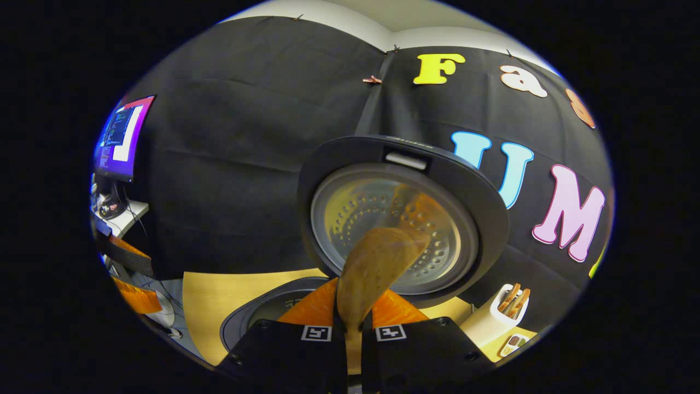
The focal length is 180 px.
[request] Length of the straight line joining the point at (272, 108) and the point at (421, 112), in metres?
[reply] 0.706 m
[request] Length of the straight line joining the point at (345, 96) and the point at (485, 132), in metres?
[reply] 0.750 m
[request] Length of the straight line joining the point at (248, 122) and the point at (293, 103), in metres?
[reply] 0.254 m
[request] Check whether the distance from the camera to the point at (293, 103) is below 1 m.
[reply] yes
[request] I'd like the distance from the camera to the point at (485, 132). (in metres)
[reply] 0.522 m
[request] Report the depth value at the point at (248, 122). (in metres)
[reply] 0.641 m
